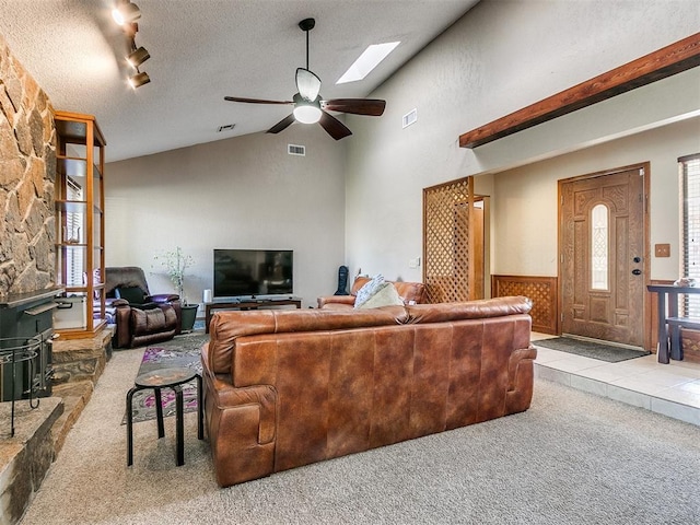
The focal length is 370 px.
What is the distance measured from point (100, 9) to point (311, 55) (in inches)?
93.7

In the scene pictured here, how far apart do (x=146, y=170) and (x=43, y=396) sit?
183 inches

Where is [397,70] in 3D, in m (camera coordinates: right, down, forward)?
(0.79, -3.19, 6.14)

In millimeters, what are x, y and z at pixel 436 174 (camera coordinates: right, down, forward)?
(1231, -1247, 5234)

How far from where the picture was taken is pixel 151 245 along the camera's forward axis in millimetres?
6230

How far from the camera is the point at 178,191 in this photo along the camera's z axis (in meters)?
6.43

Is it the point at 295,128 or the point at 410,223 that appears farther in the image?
the point at 295,128

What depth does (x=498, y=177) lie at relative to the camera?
5.84 meters

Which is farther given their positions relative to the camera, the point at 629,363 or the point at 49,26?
the point at 629,363

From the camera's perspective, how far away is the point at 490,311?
2.55 metres

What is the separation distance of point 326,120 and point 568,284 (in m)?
3.75

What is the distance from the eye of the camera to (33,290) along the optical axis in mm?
2822

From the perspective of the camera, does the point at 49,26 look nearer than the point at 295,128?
Yes

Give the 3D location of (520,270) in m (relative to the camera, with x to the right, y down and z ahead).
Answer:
(2.52, 0.12, 5.49)

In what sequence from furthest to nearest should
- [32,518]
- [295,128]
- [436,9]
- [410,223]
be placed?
1. [295,128]
2. [410,223]
3. [436,9]
4. [32,518]

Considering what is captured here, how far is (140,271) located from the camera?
5.85m

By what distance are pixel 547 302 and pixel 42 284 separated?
5.69m

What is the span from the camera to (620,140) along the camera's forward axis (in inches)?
167

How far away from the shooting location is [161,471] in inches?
77.4

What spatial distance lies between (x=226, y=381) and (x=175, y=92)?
341cm

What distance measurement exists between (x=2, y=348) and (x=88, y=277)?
1588 millimetres

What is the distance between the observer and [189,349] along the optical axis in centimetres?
482

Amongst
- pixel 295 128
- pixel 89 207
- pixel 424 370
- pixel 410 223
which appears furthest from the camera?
pixel 295 128
